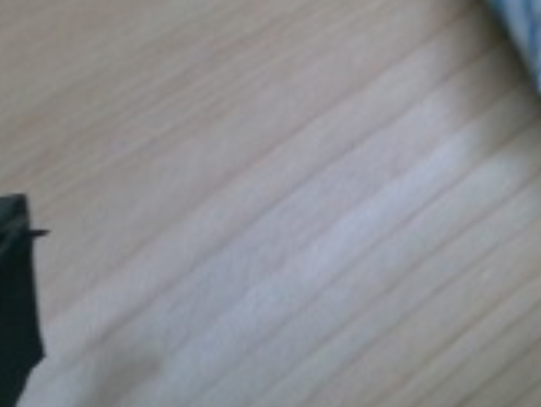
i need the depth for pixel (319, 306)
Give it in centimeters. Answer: Approximately 14.4 centimeters.
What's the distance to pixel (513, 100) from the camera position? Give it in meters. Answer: Approximately 0.164 meters.
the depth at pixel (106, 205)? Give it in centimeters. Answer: Approximately 14.9 centimeters.
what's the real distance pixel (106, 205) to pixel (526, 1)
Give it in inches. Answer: Approximately 3.9 inches.
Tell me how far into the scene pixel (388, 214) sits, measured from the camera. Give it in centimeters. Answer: Approximately 15.2 centimeters.
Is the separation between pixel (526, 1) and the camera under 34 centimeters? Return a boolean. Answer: True
